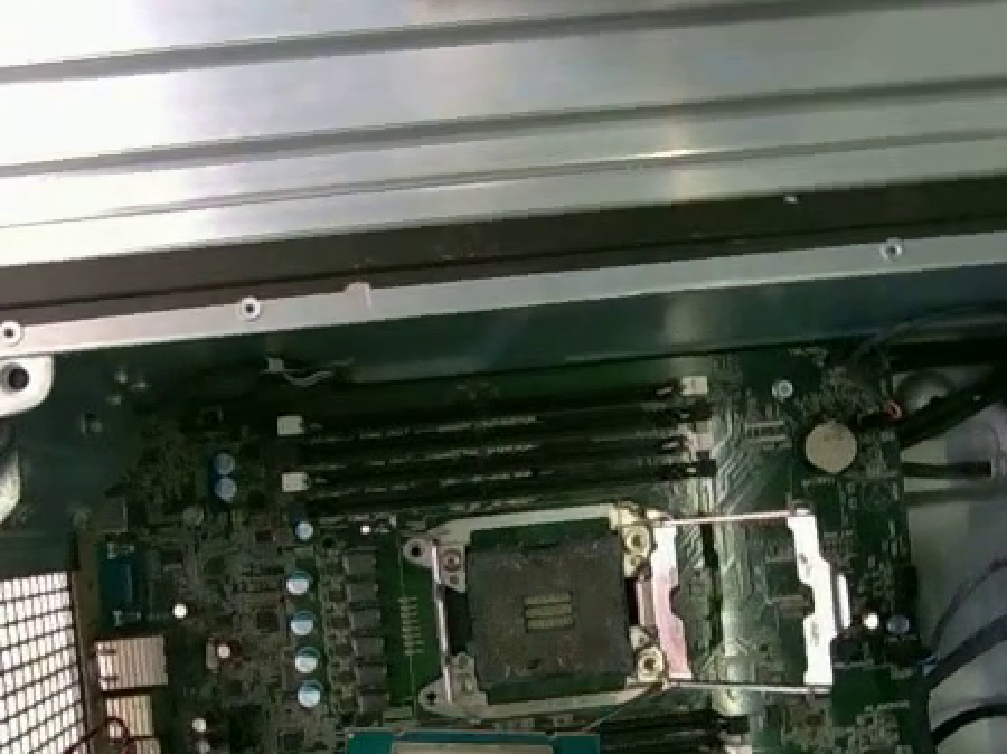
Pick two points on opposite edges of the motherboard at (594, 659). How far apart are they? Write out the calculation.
True size ≈ 30.6 cm
Endpoints: (92, 683), (919, 645)
Size in pixels = √((919 − 92)² + (683 − 645)²) = 828 px
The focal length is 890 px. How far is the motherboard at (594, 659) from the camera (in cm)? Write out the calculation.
Depth = focal length × true size / size in pixels = 890 × 30.6 / 828 = 32.9 cm
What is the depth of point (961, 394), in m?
0.350
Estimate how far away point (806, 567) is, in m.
0.292
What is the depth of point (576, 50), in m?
0.361
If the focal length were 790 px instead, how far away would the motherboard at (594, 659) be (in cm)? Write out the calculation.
Depth = focal length × true size / size in pixels = 790 × 30.6 / 828 = 29.2 cm
